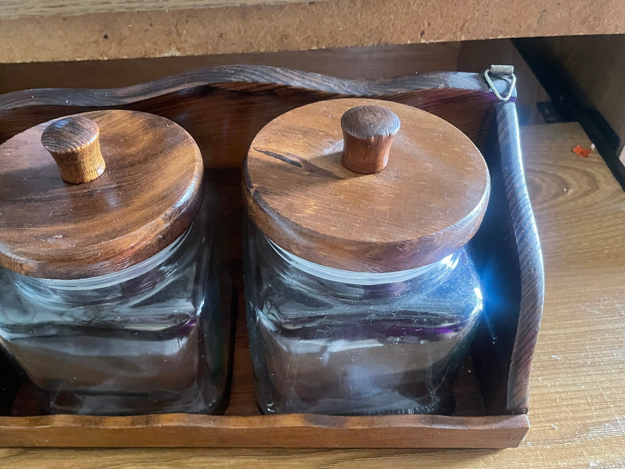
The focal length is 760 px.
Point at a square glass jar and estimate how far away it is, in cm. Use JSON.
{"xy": [124, 329], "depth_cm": 36.5}
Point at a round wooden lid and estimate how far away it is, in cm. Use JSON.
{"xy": [356, 198], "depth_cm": 32.2}
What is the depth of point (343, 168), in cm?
33.5
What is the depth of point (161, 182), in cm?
34.0
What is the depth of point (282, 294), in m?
0.366
